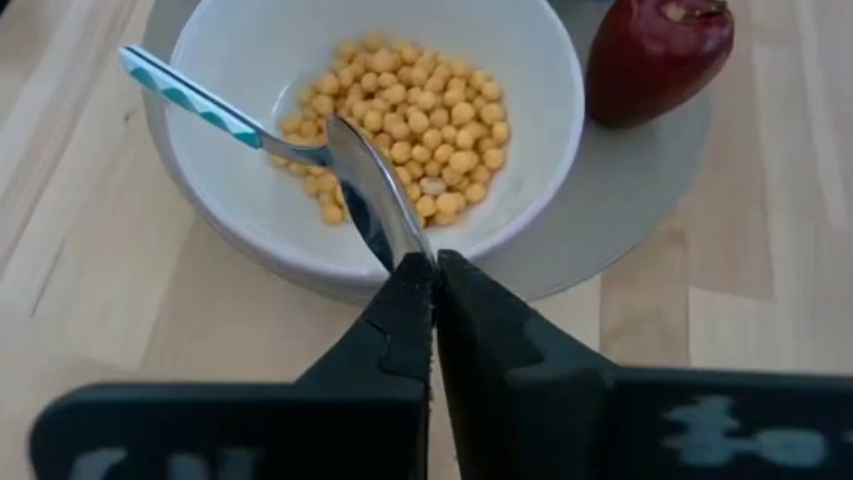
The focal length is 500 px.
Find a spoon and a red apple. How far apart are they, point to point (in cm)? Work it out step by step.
Spoon: pixel (379, 204), depth ≈ 12.8 cm
Red apple: pixel (662, 44), depth ≈ 25.6 cm
Gap in the image plane ≈ 16.9 cm
Depth gap = 25.6 − 12.8 = 12.8 cm
Distance = √(gap in the image plane² + depth gap²) = √(16.9² + 12.8²) = 21.2 cm
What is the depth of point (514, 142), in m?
0.271
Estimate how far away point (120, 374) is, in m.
0.263
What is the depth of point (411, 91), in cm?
28.4
